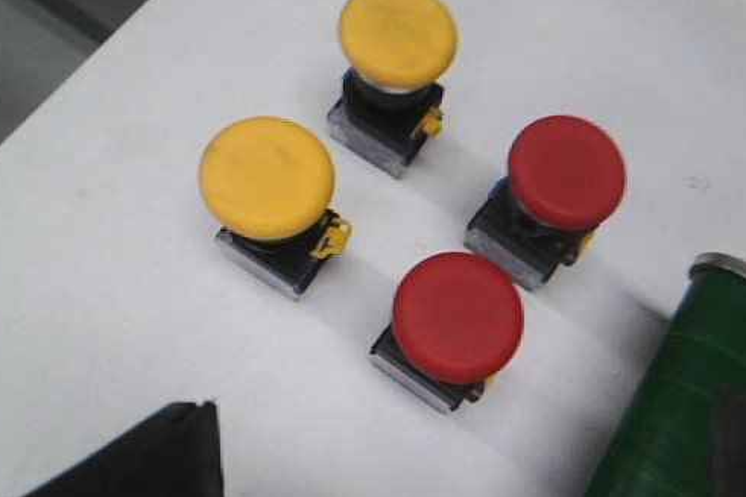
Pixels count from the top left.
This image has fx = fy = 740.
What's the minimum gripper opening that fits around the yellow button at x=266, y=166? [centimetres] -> Roughly 3.7 cm
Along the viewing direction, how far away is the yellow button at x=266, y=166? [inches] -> Roughly 8.5 in
